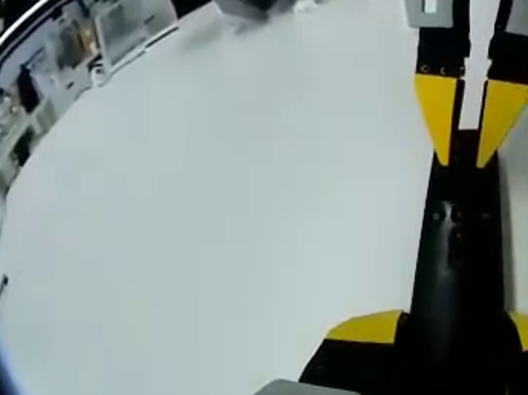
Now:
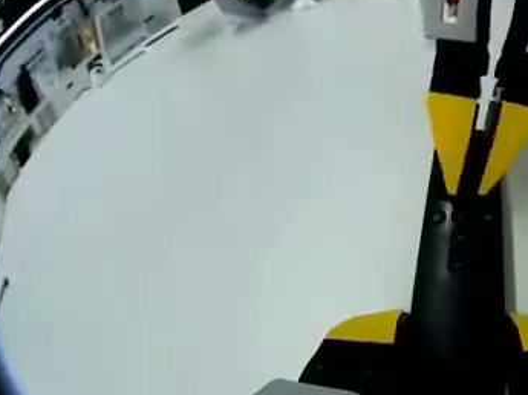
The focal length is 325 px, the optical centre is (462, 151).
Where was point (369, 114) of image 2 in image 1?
[371, 114]
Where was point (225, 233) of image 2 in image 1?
[227, 232]
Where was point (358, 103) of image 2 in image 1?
[360, 104]
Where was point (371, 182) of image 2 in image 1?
[372, 182]
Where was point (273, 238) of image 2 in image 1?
[275, 236]
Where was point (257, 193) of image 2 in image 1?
[259, 193]
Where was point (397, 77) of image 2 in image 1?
[398, 78]
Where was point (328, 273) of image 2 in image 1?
[330, 271]
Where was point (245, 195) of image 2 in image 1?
[247, 194]
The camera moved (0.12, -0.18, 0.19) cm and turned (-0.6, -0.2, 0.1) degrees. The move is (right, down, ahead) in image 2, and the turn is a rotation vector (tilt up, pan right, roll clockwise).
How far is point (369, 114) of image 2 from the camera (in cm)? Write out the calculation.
Same point in image 1: (371, 114)
Lens distortion: small
With the camera's turn undone = (371, 114) rotated by (0.6, 0.2, -0.1) degrees = (372, 111)
Parallax in x = 372 − 369 = 3 px, too small to triangulate
Depth by eye ≈ 23.6 cm
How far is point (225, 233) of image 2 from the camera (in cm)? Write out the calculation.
Same point in image 1: (227, 232)
Lens distortion: too large to triangulate
Depth by eye ≈ 15.1 cm
